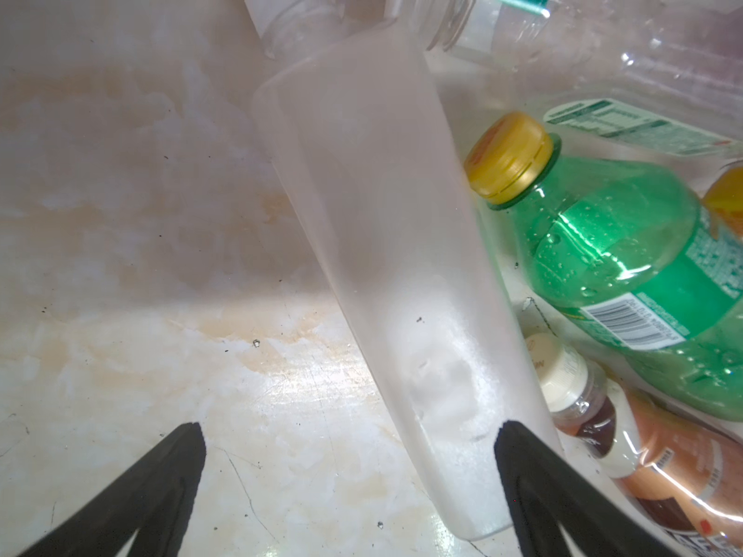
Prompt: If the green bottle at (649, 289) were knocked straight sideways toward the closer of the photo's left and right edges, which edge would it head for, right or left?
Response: Right

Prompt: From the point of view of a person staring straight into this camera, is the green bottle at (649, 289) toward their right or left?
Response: Left

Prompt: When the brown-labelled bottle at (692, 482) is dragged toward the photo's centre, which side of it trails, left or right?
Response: Right

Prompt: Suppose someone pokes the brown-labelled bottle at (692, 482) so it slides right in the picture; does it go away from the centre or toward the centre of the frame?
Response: Away from the centre

